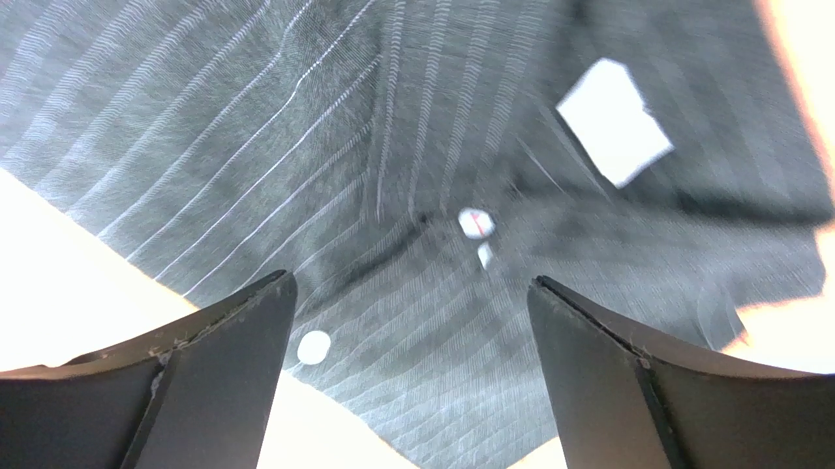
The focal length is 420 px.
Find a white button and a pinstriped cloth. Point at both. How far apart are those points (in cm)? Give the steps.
White button: at (314, 344), depth ≈ 23.3 cm
Pinstriped cloth: at (256, 135), depth ≈ 16.5 cm
Gap in the image plane ≈ 10.0 cm
Depth gap = 23.3 − 16.5 = 6.8 cm
Distance = √(gap in the image plane² + depth gap²) = √(10.0² + 6.8²) = 12.1 cm
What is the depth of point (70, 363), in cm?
7.3
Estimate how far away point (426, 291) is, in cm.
21.2
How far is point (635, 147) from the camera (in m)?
0.169
